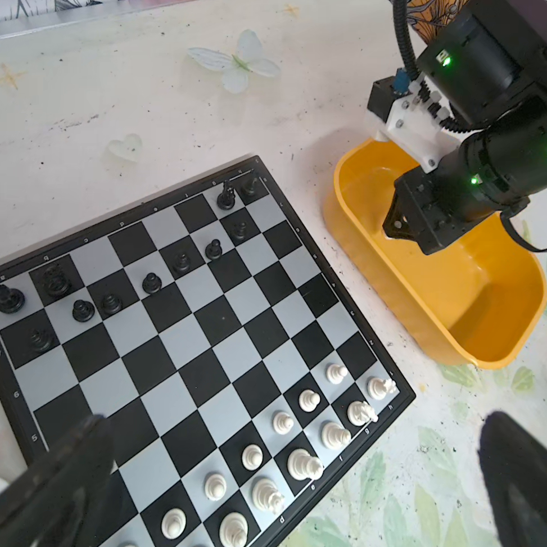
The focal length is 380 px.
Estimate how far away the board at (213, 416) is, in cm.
29.9
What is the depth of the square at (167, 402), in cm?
28.7
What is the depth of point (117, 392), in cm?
29.4
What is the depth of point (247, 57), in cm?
51.0
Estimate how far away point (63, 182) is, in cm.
36.7
